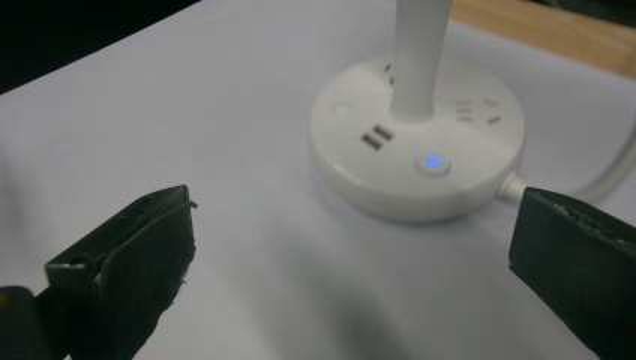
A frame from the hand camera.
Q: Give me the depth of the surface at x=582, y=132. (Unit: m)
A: about 0.191 meters
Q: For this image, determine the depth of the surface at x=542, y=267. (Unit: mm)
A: about 77 millimeters
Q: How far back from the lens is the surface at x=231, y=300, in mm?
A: about 162 millimeters
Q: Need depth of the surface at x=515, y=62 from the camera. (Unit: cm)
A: about 23.7 centimeters
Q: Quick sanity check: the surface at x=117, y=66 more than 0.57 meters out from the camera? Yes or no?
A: no
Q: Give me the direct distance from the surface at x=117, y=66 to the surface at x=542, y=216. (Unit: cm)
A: about 36.1 centimeters
